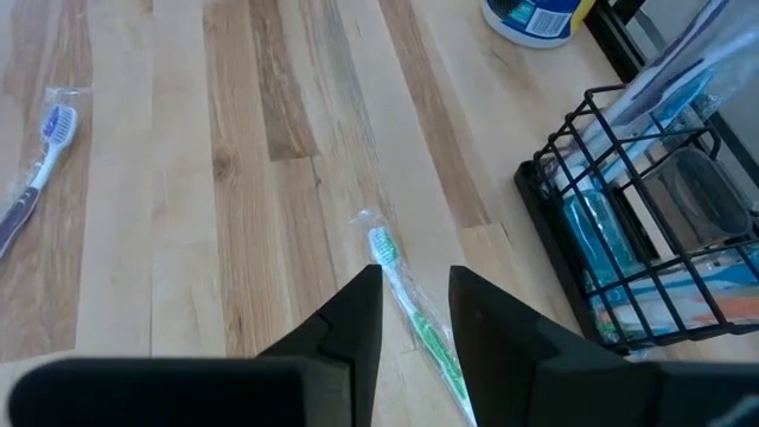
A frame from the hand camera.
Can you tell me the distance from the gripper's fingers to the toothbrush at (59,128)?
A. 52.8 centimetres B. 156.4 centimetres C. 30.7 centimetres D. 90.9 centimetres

C.

